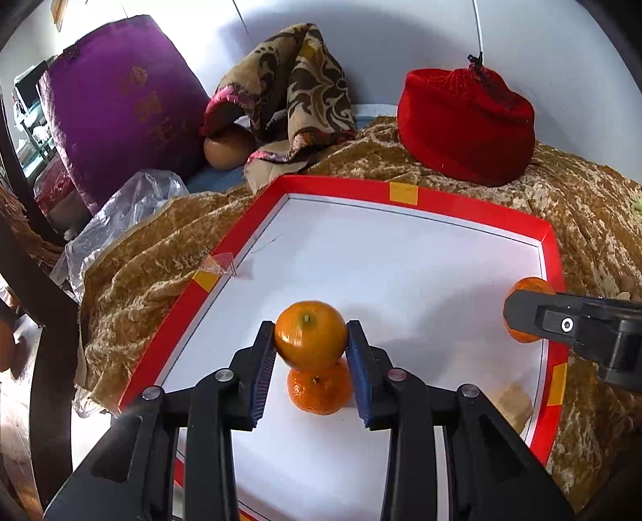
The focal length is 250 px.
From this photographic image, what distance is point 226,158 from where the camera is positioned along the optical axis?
333 mm

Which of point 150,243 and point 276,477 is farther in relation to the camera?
point 150,243

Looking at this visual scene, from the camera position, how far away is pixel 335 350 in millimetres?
99

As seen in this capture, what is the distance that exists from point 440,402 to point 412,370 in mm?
70

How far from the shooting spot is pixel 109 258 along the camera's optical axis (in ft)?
0.677

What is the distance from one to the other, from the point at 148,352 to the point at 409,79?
0.347 metres

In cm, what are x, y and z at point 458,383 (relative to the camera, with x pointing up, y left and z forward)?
(-7.0, -8.1, 11.6)

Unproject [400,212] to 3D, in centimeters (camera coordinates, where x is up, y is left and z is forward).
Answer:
(4.2, -6.9, 20.9)

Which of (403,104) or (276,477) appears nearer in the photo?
(276,477)

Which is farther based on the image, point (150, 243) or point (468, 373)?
point (150, 243)

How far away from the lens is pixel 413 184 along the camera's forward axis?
0.215 meters

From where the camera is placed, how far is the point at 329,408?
0.356 ft

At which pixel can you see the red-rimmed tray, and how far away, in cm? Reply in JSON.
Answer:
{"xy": [347, 185], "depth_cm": 21.6}

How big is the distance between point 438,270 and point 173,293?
21.9 centimetres

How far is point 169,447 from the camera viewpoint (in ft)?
0.148

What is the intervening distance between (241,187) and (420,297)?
228mm

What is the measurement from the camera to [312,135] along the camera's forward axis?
24.0 centimetres

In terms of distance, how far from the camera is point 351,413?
12.0 cm

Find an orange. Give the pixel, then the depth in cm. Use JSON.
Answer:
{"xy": [310, 334], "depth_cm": 9.6}
